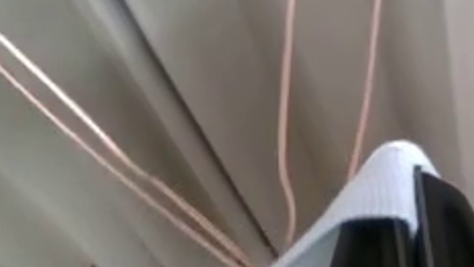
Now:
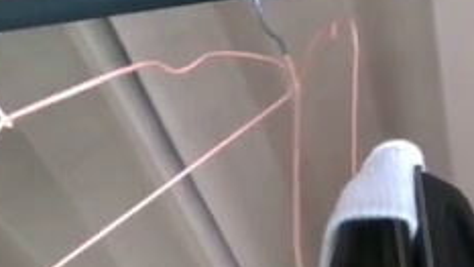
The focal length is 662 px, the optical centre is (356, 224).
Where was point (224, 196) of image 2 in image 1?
[208, 101]
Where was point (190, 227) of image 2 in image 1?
[171, 138]
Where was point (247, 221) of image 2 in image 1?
[233, 127]
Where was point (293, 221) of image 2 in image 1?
[282, 125]
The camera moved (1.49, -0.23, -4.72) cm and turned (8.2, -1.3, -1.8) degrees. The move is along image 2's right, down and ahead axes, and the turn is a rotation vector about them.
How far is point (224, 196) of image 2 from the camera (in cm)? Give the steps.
In image 1: (208, 101)
Lens distortion: small
Corrected for the turn = (208, 101) rotated by (-8.2, 1.3, 1.8) degrees = (228, 193)
Parallax in x = 228 - 224 = 4 px, too small to triangulate
Depth ≈ 105.6 cm
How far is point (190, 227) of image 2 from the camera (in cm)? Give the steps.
In image 1: (171, 138)
Lens distortion: small
Corrected for the turn = (171, 138) rotated by (-8.2, 1.3, 1.8) degrees = (190, 228)
Parallax in y = 228 - 227 = 1 px, too small to triangulate
Depth ≈ 108.0 cm
